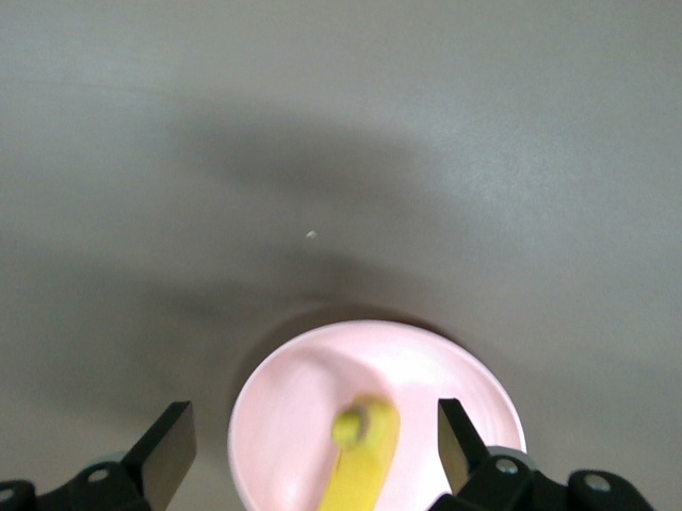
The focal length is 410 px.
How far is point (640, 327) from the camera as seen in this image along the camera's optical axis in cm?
26.0

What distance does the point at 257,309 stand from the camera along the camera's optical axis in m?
0.290

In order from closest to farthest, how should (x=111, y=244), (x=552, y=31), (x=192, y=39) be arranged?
(x=552, y=31)
(x=192, y=39)
(x=111, y=244)

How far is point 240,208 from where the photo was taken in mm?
276

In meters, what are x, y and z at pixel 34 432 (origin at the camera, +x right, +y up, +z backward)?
(-0.256, -0.146, -0.338)

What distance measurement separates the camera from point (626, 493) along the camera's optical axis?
9.2cm

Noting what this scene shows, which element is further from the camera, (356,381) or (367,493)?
(356,381)

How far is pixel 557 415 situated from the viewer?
27.9 centimetres

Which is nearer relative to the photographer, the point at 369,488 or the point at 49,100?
the point at 369,488

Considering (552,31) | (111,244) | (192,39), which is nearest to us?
(552,31)

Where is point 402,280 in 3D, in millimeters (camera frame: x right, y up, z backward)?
(39, -15, -272)

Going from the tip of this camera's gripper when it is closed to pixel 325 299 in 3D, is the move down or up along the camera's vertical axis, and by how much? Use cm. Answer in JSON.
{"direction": "up", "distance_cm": 3.1}

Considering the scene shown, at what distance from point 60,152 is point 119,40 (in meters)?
0.088

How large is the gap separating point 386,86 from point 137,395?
28.9 cm

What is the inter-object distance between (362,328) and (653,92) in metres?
0.218

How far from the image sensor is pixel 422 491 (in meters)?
0.294

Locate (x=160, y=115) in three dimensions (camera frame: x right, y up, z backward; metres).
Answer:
(-0.120, 0.093, -0.269)

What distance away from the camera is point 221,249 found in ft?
0.930

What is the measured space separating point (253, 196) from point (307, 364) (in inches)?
4.70

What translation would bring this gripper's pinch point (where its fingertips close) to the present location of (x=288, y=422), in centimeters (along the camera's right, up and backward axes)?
(-2.9, -5.8, -13.0)

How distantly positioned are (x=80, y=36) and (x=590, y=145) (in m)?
0.326

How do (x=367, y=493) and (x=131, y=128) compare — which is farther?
(x=131, y=128)

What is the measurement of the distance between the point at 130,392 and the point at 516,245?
303 millimetres

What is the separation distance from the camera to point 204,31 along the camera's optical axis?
25.4 cm

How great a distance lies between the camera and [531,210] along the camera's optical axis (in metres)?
0.253

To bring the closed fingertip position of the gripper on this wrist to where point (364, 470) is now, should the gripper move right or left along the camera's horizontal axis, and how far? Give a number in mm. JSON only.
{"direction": "right", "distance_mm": 23}

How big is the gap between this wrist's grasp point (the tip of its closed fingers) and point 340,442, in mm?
87
